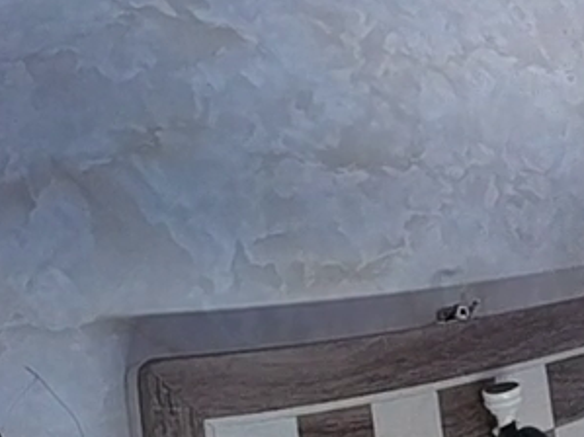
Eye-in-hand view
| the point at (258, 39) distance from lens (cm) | 30.2 |
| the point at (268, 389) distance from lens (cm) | 23.8 |
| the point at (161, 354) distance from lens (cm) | 25.0 |
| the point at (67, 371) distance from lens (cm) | 23.5 |
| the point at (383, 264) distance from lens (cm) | 30.0 |
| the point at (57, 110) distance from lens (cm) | 25.6 |
